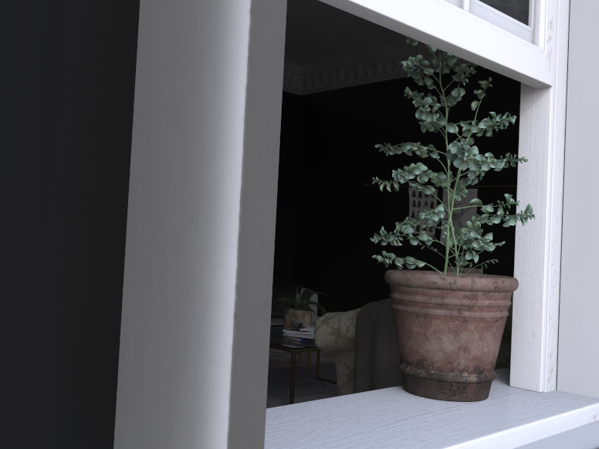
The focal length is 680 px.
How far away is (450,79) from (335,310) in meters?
3.39

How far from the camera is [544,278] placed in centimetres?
210

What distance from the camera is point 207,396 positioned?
90 cm

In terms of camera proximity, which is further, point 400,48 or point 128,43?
point 400,48

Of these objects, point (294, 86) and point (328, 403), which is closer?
point (328, 403)

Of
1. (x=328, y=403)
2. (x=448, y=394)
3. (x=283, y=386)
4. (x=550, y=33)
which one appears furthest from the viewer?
(x=283, y=386)

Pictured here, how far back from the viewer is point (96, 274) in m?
1.03

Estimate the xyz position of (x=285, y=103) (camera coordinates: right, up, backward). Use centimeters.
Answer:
(-21, 175, -988)

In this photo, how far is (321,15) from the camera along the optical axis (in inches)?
304

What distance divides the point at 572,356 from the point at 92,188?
164 centimetres

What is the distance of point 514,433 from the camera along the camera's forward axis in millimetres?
1640

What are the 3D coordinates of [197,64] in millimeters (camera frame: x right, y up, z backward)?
(-145, 226, -958)

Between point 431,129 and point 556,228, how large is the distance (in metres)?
0.50

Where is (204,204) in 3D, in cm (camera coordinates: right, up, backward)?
(-13, 3, -93)

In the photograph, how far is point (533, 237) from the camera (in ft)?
6.99

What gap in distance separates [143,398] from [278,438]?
500 millimetres

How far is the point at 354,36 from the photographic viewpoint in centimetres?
844

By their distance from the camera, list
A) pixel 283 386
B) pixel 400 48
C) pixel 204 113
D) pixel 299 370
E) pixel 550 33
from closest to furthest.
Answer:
pixel 204 113 < pixel 550 33 < pixel 283 386 < pixel 299 370 < pixel 400 48

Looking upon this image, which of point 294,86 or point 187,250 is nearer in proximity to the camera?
point 187,250

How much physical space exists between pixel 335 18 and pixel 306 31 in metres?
0.58

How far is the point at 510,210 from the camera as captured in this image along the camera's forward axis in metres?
7.69

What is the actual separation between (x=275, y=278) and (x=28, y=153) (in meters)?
8.88

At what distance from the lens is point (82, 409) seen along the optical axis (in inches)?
40.0
